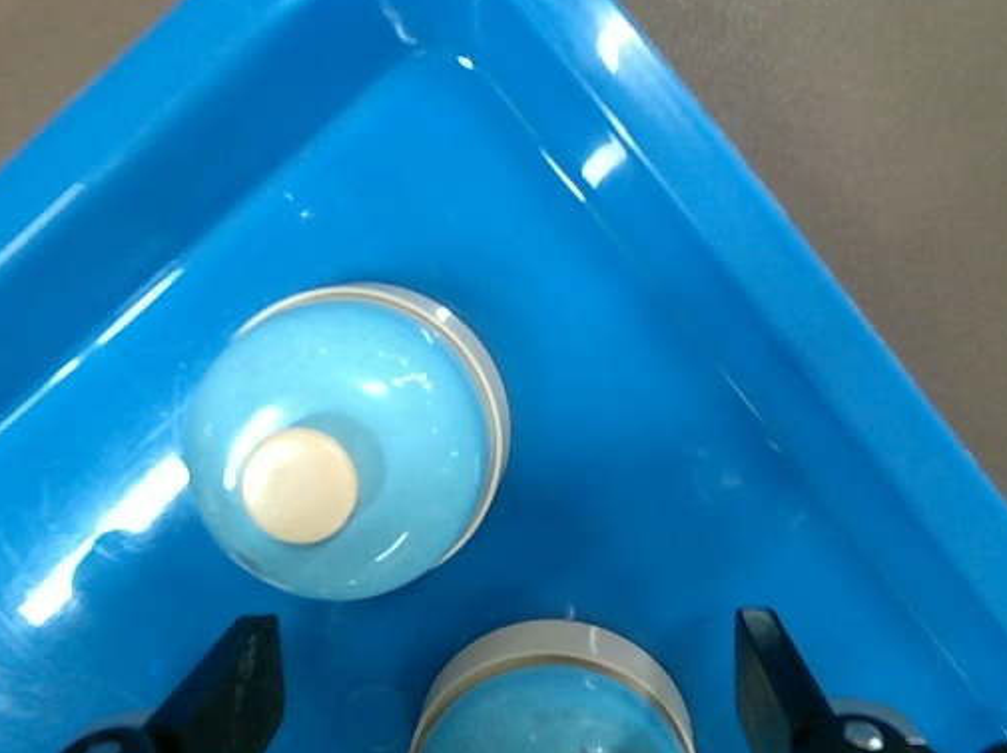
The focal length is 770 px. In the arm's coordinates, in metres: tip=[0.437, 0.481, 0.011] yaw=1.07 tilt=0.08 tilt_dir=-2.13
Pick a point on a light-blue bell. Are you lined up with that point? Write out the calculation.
Light-blue bell: pixel (551, 740)
Where the gripper would land: (515, 599)
Error right in the image ≈ 0.010 m
Error up in the image ≈ -0.014 m
Image right, in the arm's axes = (cos(yaw), sin(yaw)) = (cos(1.07), sin(1.07)) = (0.480, 0.877)
Image up, in the arm's axes = (-sin(yaw), cos(yaw)) = (-0.877, 0.480)
Move = error right × image right + error up × image up = 0.010 × (0.480, 0.877) + (-0.014) × (-0.877, 0.480) = (0.017, 0.002) m
Target = tip + move = (0.437, 0.481) + (0.017, 0.002) = (0.454, 0.483) m
Length of the move = √(0.017² + 0.002²) = 0.017 m
Lined up (within 0.02 m)? 0.017 < 0.02, so yes
